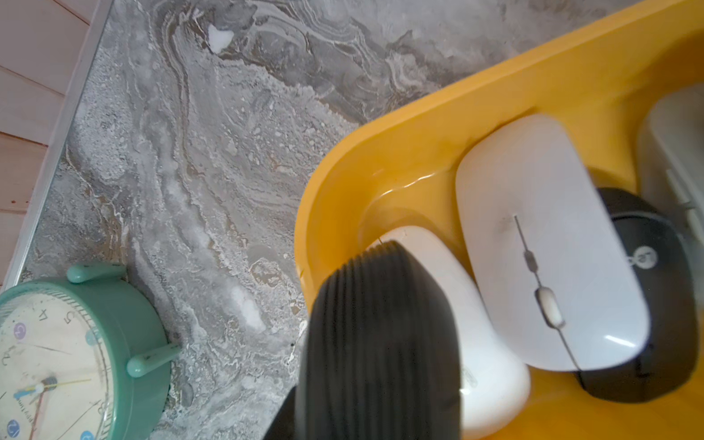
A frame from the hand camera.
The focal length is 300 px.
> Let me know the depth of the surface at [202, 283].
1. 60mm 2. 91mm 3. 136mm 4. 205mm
4.
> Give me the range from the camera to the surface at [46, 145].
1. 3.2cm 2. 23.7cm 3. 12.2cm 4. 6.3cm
2.
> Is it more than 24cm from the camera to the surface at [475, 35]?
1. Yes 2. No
2.
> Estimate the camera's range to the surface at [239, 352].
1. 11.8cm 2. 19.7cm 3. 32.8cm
2.
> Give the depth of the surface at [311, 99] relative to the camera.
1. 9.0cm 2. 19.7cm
2.
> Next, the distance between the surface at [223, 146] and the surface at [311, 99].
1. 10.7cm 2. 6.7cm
2.
